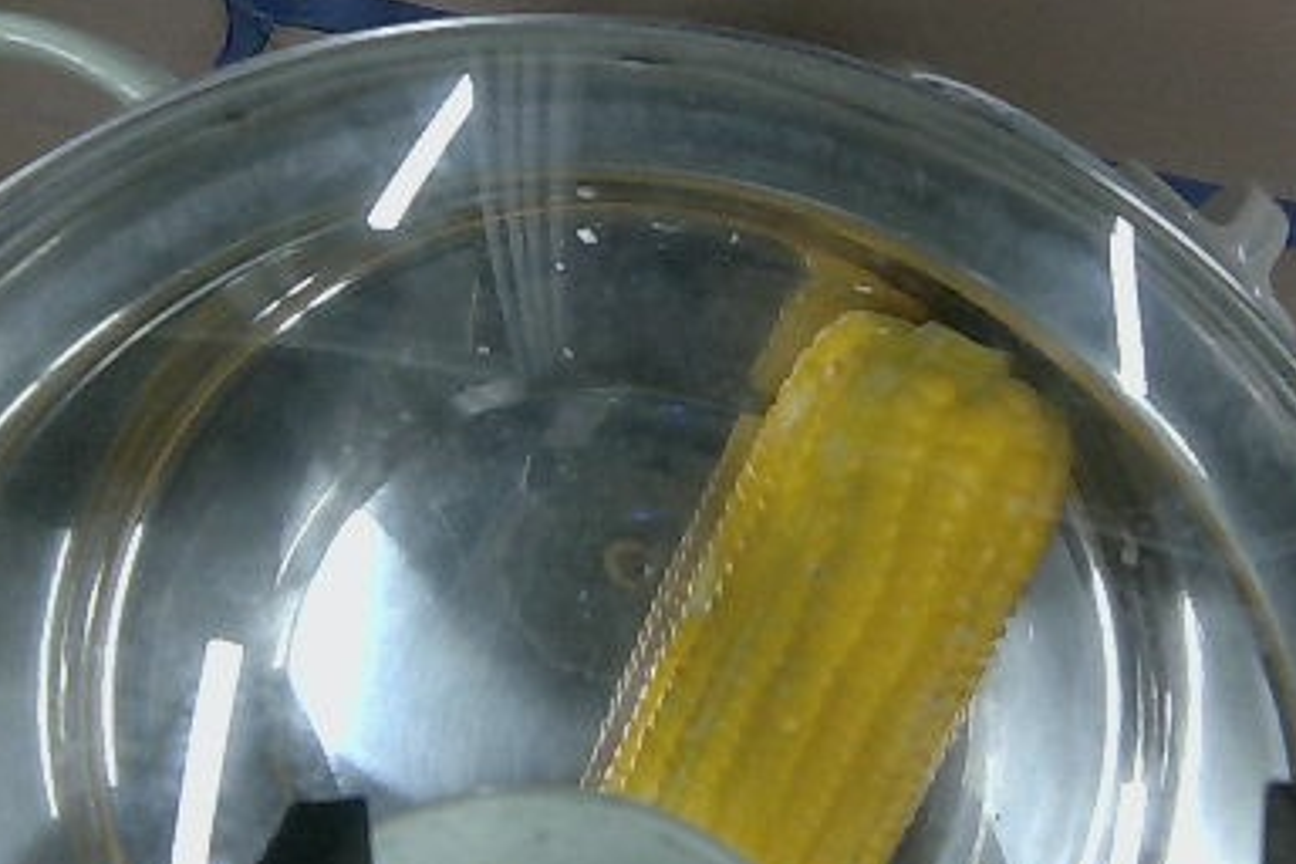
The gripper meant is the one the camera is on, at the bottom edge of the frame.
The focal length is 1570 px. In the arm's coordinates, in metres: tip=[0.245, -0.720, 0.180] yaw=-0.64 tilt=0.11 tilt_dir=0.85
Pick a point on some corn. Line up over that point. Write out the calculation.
Corn: at (831, 612)
Where the gripper would land: (766, 627)
Offset right in the picture ≈ 0.010 m
Offset up in the picture ≈ 0.003 m
Picture right, in the arm's axes = (cos(yaw), sin(yaw)) = (cos(-0.64), sin(-0.64)) = (0.802, -0.597)
Picture up, in the arm's axes = (-sin(yaw), cos(yaw)) = (0.597, 0.802)
Move = offset right · picture right + offset up · picture up = 0.010 · (0.802, -0.597) + 0.003 · (0.597, 0.802) = (0.010, -0.004) m
Target = tip + move = (0.245, -0.720) + (0.010, -0.004) = (0.255, -0.724) m
Distance to move = √(0.010² + (-0.004)²) = 0.011 m
Already lined up (within 0.02 m)? 0.011 < 0.02, so yes
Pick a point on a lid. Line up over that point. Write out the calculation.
Lid: at (254, 470)
Where the gripper would land: (766, 627)
Offset right in the picture ≈ -0.092 m
Offset up in the picture ≈ 0.024 m
Picture right, in the arm's axes = (cos(yaw), sin(yaw)) = (cos(-0.64), sin(-0.64)) = (0.802, -0.597)
Picture up, in the arm's axes = (-sin(yaw), cos(yaw)) = (0.597, 0.802)
Move = offset right · picture right + offset up · picture up = -0.092 · (0.802, -0.597) + 0.024 · (0.597, 0.802) = (-0.059, 0.074) m
Target = tip + move = (0.245, -0.720) + (-0.059, 0.074) = (0.186, -0.646) m
Distance to move = √((-0.059)² + 0.074²) = 0.095 m
Already lined up (within 0.02 m)? 0.095 ≥ 0.02, so no
